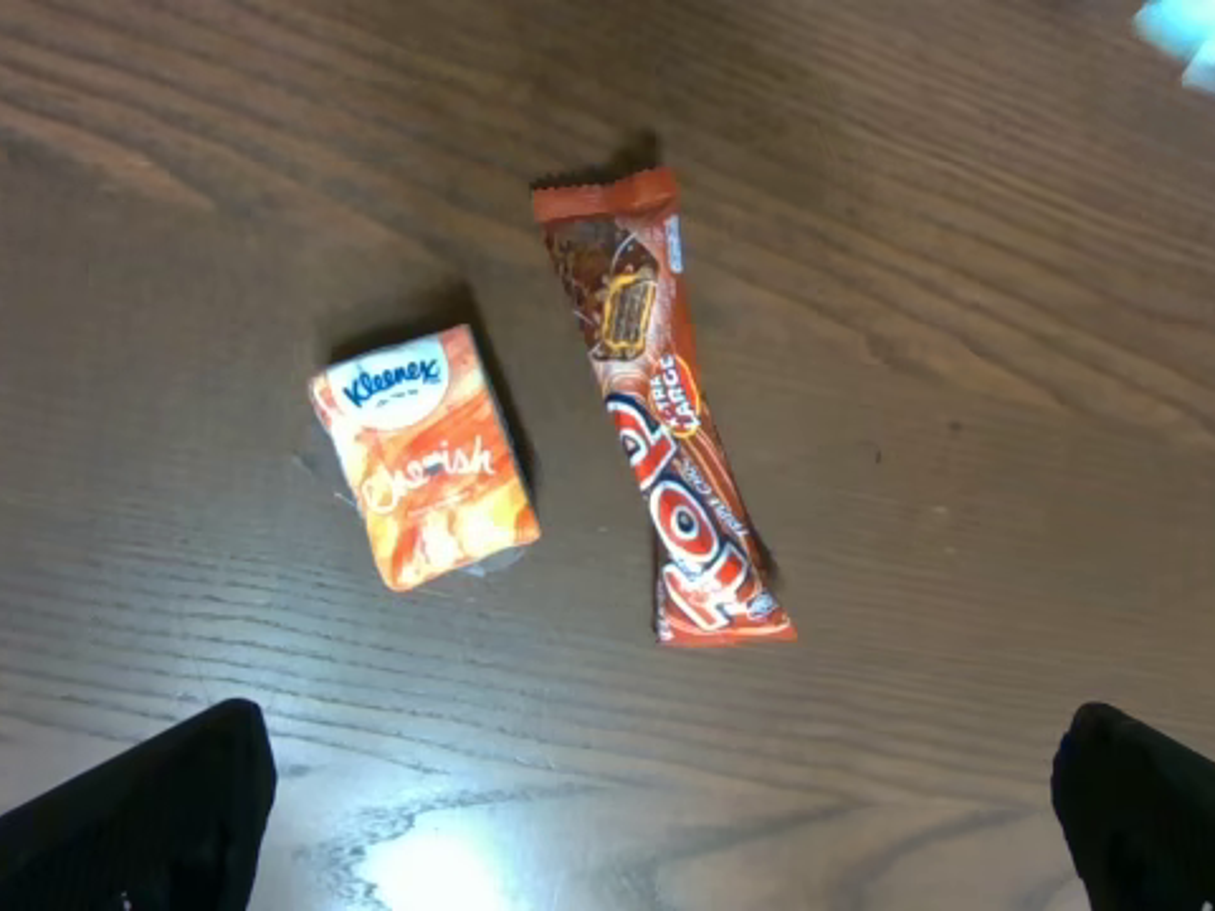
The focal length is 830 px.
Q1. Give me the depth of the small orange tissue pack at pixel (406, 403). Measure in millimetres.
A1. 256 millimetres.

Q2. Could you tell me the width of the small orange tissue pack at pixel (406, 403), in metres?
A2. 0.051 metres.

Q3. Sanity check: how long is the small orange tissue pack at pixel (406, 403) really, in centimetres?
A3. 7.2 centimetres.

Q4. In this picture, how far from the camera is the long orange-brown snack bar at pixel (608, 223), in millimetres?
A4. 278 millimetres.

